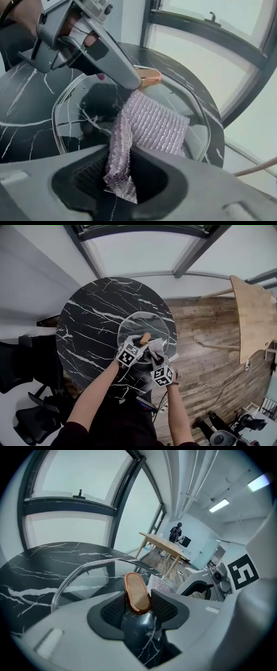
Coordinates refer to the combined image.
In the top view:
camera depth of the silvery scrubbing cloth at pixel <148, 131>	0.13 m
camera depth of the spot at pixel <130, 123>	0.13 m
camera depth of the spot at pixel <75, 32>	0.07 m
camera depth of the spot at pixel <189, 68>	0.74 m
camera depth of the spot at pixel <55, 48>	0.07 m
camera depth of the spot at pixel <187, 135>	0.17 m
